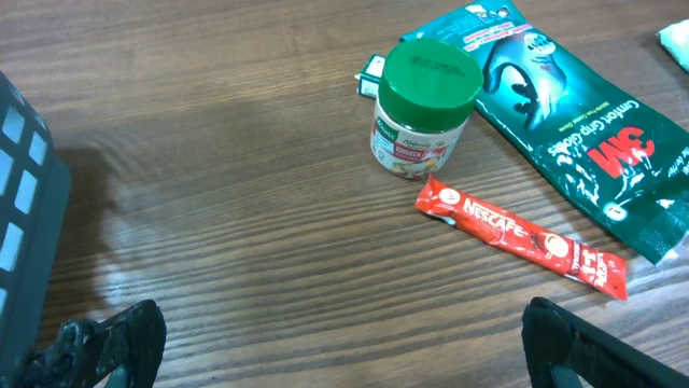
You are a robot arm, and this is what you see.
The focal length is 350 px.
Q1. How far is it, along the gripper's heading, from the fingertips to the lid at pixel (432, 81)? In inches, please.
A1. ~6.4 inches.

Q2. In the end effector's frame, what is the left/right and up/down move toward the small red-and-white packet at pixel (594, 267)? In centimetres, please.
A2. Right 17.4 centimetres, down 8.0 centimetres.

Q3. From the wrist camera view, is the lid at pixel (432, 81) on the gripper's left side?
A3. Nope.

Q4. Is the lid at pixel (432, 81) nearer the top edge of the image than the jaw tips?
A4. Yep.

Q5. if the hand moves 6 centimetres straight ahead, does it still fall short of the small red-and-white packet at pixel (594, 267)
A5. Yep.

